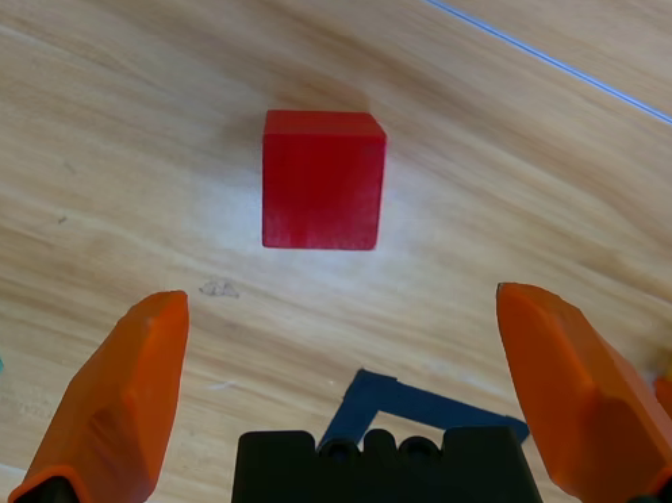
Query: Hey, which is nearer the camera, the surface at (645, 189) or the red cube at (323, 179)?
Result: the red cube at (323, 179)
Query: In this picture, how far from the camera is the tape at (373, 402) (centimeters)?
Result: 26.6 cm
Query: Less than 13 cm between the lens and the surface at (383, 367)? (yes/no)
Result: no
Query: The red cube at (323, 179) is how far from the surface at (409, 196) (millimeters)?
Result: 59 mm
